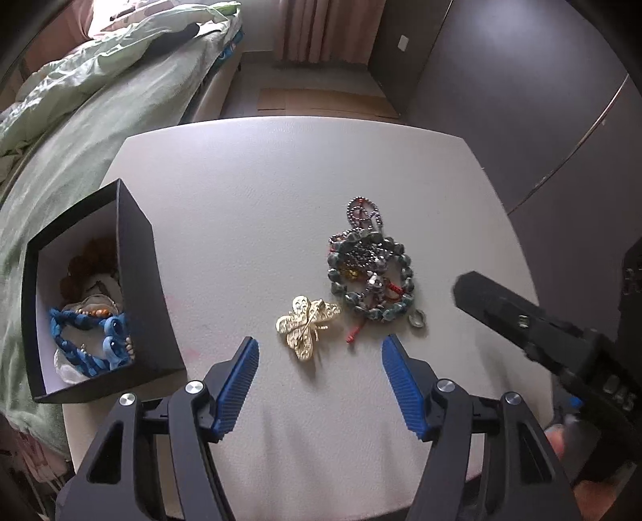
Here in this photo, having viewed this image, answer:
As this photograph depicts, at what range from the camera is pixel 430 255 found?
0.18 meters

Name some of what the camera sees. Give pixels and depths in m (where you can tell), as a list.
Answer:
- open black cardboard box (137, 281): 0.106 m
- blue braided band (92, 341)
- gold butterfly-shaped brooch (307, 327): 0.148 m

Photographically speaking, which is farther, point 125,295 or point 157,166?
point 157,166

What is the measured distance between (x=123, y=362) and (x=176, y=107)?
484mm

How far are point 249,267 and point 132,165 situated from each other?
186 millimetres

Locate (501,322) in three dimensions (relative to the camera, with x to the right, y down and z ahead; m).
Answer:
(0.073, 0.020, 0.080)

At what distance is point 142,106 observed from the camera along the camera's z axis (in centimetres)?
23.9

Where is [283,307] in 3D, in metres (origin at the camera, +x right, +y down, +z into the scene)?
(-0.024, 0.021, 0.154)

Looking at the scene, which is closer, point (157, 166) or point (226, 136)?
point (157, 166)

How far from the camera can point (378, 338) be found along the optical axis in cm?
15.4

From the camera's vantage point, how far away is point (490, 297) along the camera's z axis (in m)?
0.09

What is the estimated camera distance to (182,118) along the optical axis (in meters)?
0.39

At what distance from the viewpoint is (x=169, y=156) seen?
7.53 inches

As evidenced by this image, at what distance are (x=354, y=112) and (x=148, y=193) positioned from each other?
1.11m

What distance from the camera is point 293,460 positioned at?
11.6 centimetres

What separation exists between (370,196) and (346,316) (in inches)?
4.14

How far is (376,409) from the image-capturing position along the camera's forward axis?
0.14 m

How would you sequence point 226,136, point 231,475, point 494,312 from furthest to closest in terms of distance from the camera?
point 226,136 > point 231,475 > point 494,312
